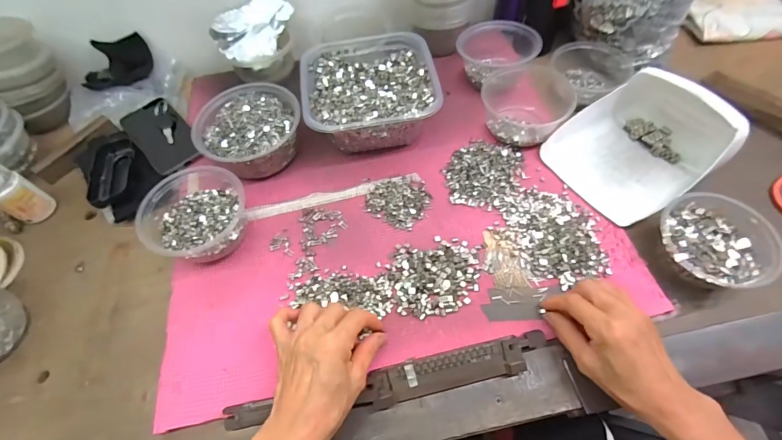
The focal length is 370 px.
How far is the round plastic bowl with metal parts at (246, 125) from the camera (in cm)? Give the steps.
Endpoints: (191, 131), (297, 130)
Real size ≈ 14.4 cm
Size in pixels = sqrt((297 - 191)^2 + (131 - 130)^2) = 106 px
Distance from the camera = focal length * real size / size in pixels = 370 * 14.4 / 106 = 50.3 cm
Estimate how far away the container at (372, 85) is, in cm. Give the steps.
Endpoints: (299, 91), (442, 91)
Real size ≈ 20.0 cm
Size in pixels = 442 - 299 = 143 px
Distance from the camera = focal length * real size / size in pixels = 370 * 20.0 / 143 = 51.7 cm
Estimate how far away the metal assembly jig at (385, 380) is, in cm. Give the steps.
Endpoints: (225, 425), (543, 345)
Real size ≈ 31.5 cm
Size in pixels = sqrt((543 - 225)^2 + (425 - 345)^2) = 328 px
Distance from the camera = focal length * real size / size in pixels = 370 * 31.5 / 328 = 35.5 cm
